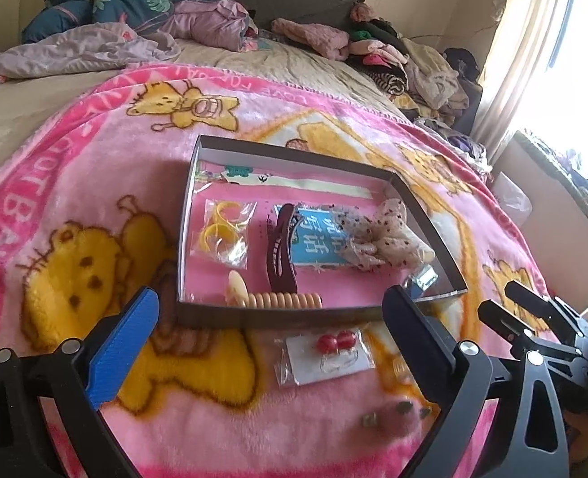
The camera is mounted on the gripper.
The z-distance from the camera to the surface at 262,282 is 0.8 feet.
The z-distance from the camera to the surface at 258,15 is 4.6 feet.
The z-distance from the camera to the surface at 258,2 is 4.4 feet.
The z-distance from the camera to the surface at 340,33 is 4.6 feet.
